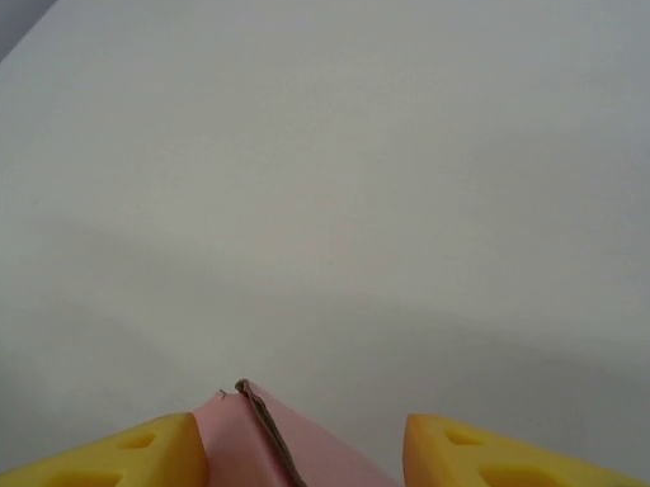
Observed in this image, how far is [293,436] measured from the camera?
19.4cm

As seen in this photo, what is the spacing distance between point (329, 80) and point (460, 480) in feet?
0.94

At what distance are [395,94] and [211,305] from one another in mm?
157

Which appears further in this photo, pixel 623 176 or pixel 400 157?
pixel 400 157

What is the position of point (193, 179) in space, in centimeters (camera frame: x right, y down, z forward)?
(-8.5, -4.1, 31.7)

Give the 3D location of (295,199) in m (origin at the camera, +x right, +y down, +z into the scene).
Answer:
(-0.016, -0.024, 0.272)

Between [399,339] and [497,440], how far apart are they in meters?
0.12

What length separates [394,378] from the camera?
19.6 centimetres

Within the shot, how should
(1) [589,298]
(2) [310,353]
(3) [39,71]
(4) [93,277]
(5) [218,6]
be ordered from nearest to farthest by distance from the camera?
(1) [589,298], (2) [310,353], (4) [93,277], (5) [218,6], (3) [39,71]

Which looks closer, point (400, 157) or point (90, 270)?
point (400, 157)

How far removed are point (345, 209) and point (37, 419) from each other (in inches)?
7.83

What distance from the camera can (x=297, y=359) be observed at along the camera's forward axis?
21.7 cm

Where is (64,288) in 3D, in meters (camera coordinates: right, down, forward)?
(-0.167, 0.029, 0.307)

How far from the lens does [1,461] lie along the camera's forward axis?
9.76 inches

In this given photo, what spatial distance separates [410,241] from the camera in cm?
22.8

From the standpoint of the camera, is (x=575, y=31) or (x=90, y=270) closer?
(x=575, y=31)

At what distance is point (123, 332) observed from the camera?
266 millimetres

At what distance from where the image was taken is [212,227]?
0.934 feet

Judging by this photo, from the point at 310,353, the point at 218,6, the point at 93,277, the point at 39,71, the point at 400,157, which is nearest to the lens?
the point at 310,353

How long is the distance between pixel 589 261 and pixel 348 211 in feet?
0.36

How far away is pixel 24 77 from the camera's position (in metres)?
0.54

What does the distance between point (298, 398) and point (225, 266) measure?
3.51 inches

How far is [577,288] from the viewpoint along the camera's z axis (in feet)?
0.62
